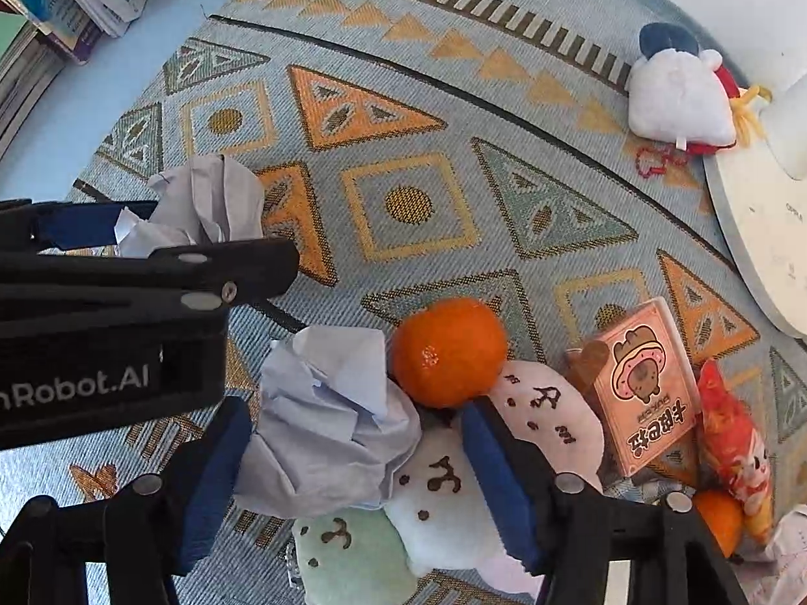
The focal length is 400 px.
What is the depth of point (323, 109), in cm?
17.1
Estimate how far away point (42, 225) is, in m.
0.113
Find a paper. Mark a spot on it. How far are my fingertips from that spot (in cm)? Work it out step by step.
Where the fingertips would meet: pixel (356, 410), depth ≈ 12.9 cm
Paper: pixel (339, 428), depth ≈ 10.3 cm
Forward = object depth - fingertip depth = 10.3 - 12.9 = -2.6 cm
Right of the fingertips ≈ -0.5 cm
Down from the fingertips ≈ -0.3 cm
Total distance = sqrt(forward^2 + right^2 + down^2) = sqrt((-2.6)^2 + (-0.5)^2 + (-0.3)^2) = 2.7 cm
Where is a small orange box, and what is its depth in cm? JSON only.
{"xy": [646, 386], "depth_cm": 11.6}
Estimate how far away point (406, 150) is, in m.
0.163
